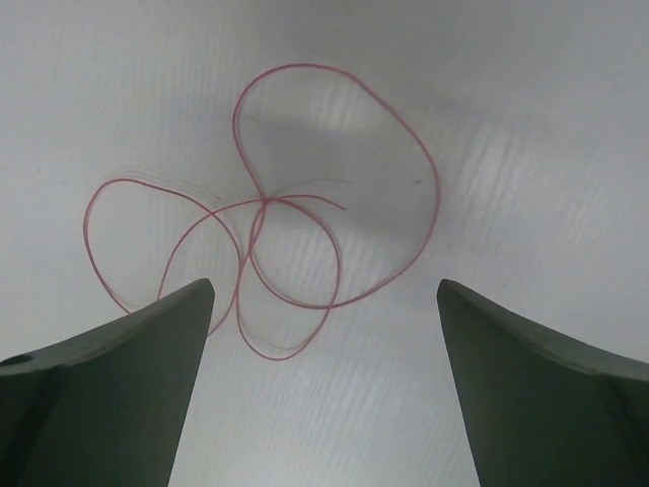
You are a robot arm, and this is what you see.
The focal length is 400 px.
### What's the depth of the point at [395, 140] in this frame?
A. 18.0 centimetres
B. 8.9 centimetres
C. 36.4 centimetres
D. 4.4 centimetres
A.

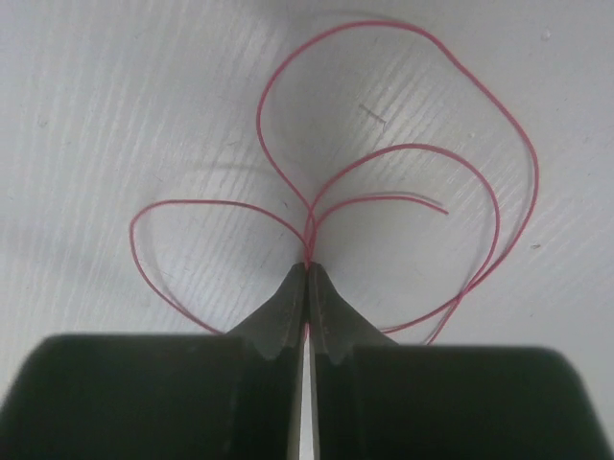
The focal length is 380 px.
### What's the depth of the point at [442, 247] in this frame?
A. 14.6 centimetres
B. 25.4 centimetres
A.

